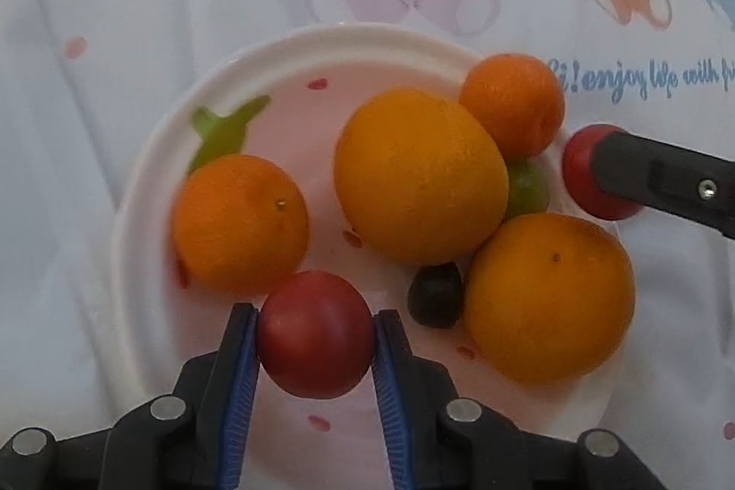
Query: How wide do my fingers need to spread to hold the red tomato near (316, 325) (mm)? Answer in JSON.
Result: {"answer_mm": 28}
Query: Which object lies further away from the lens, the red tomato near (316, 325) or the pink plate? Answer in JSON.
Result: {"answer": "pink plate"}
